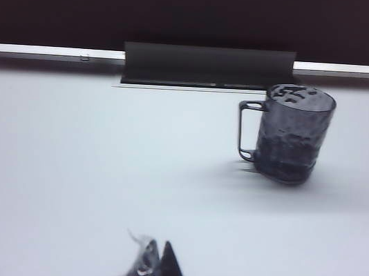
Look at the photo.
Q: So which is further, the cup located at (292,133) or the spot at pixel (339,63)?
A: spot at pixel (339,63)
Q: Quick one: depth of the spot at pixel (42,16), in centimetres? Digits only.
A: 62.8
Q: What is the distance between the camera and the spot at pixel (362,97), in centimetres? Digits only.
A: 63.2
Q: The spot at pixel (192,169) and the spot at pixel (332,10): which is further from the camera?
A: spot at pixel (332,10)
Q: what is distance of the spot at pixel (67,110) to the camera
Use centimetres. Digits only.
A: 49.0
